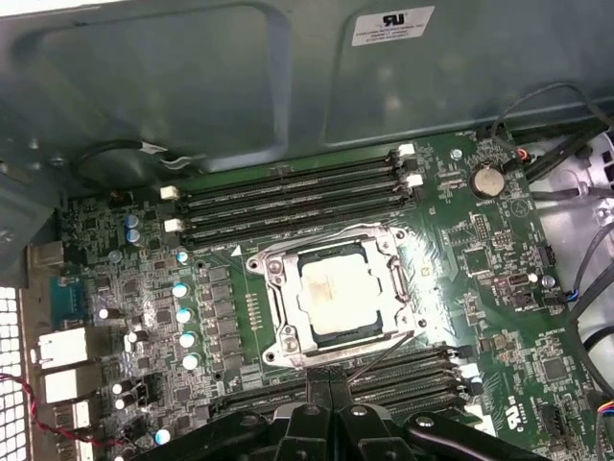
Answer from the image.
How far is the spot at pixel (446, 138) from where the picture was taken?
259 mm
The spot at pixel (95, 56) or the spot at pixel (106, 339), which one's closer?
the spot at pixel (95, 56)
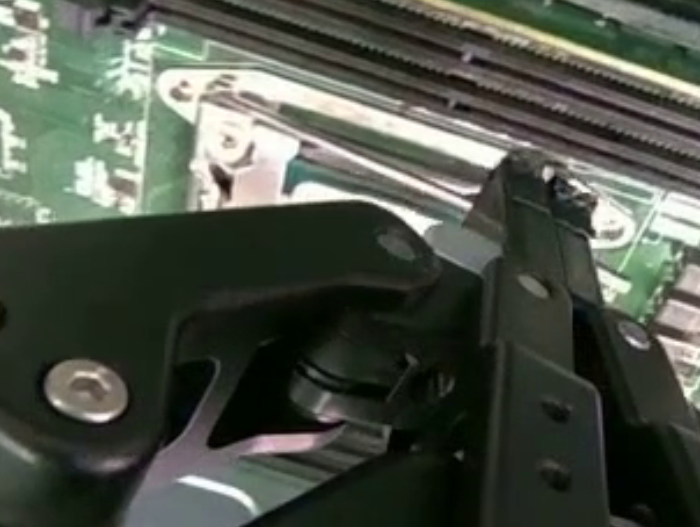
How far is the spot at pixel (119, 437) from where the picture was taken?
72 mm
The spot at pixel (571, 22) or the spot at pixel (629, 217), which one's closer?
the spot at pixel (571, 22)
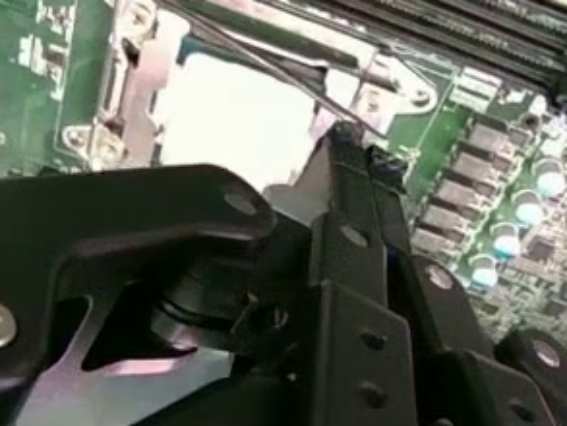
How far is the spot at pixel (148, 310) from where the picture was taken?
108 mm
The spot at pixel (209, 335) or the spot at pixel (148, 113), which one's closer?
the spot at pixel (209, 335)
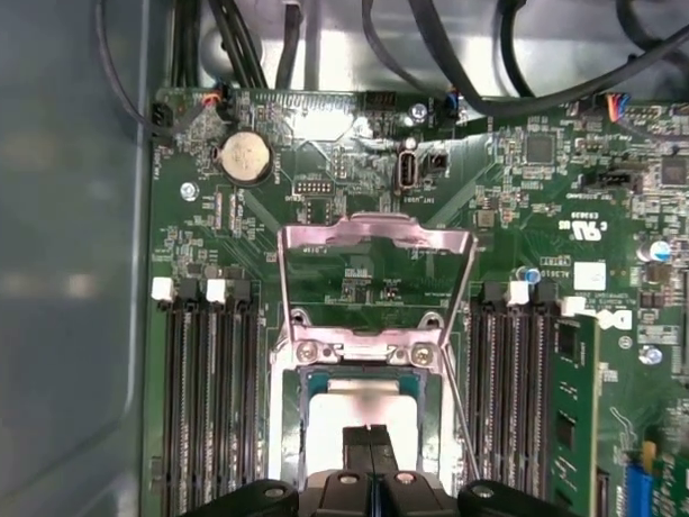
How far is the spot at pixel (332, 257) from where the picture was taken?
186 mm
